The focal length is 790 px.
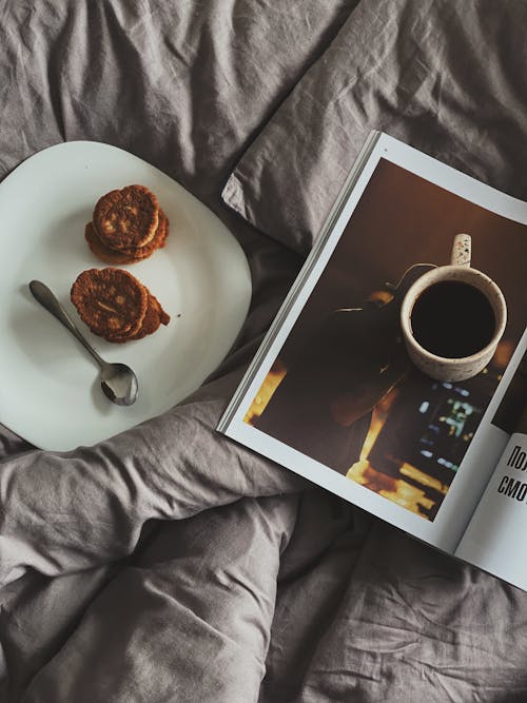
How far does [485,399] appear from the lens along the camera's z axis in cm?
70

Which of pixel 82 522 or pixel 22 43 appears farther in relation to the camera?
pixel 22 43

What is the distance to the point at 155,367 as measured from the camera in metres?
0.77

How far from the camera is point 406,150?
2.49 feet

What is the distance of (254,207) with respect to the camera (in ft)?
2.59

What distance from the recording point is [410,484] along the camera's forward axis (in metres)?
0.69

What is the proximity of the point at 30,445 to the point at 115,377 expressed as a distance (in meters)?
0.11

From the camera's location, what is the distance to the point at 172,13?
0.80 m

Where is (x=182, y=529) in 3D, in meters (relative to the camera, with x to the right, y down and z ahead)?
(-0.07, 0.16, 0.72)

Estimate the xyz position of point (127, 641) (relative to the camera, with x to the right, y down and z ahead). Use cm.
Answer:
(-11, 24, 65)

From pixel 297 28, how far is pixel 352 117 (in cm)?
11

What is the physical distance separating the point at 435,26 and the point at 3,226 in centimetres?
47

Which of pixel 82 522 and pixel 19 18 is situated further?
pixel 19 18

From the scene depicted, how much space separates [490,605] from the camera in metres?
0.68

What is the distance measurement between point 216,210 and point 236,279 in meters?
0.08

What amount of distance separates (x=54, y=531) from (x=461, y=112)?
545mm

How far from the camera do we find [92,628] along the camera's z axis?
677mm

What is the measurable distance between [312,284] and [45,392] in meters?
0.28

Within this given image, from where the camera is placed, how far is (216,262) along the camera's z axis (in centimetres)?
79

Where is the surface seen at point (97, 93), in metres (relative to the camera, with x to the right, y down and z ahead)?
(-0.17, -0.27, 0.82)
